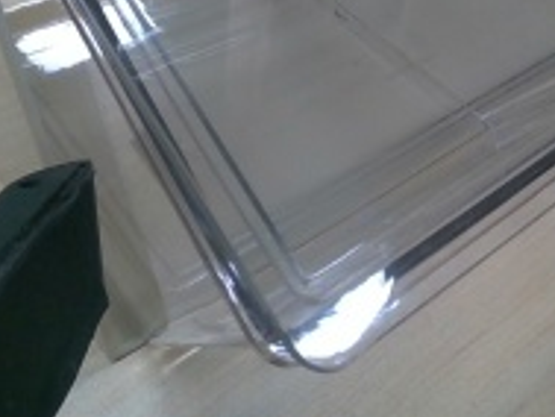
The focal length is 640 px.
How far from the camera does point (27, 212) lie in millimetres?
80

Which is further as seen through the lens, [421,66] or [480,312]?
[421,66]

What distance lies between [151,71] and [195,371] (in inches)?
4.11

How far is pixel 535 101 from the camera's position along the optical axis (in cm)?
22.2

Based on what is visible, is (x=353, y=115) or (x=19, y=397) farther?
(x=353, y=115)

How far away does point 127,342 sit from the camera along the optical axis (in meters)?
0.156

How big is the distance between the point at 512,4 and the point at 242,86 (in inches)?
4.92

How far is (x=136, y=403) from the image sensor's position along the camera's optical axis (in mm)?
149

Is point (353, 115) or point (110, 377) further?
point (353, 115)

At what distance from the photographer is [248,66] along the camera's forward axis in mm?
218

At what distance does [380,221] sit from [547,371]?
58mm

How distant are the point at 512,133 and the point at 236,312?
0.164 m

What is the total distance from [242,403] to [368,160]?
0.084m

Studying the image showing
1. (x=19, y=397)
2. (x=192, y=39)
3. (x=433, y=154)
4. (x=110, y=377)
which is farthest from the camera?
(x=192, y=39)

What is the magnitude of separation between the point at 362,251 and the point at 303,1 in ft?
0.370

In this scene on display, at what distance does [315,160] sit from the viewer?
0.644 ft

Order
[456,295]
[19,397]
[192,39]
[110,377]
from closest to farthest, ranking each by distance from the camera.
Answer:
[19,397], [110,377], [456,295], [192,39]

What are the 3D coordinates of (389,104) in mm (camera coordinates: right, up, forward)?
(38, 35, 213)

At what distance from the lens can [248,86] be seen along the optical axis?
212 mm

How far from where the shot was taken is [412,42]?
0.234 m

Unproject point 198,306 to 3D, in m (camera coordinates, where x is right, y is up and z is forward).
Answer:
(-0.020, -0.025, 0.164)

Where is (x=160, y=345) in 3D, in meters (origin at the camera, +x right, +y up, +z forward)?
(-0.028, -0.033, 0.158)

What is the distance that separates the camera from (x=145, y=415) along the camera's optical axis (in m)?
0.148
